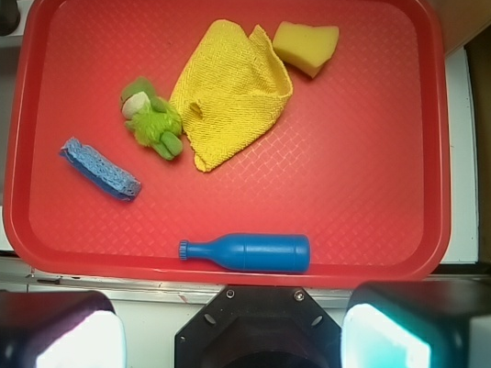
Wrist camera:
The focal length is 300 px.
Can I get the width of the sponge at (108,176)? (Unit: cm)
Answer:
My estimate is 2.3 centimetres.
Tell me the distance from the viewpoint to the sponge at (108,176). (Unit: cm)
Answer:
Depth: 25.8 centimetres.
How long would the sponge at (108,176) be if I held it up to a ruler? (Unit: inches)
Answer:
About 2.9 inches.
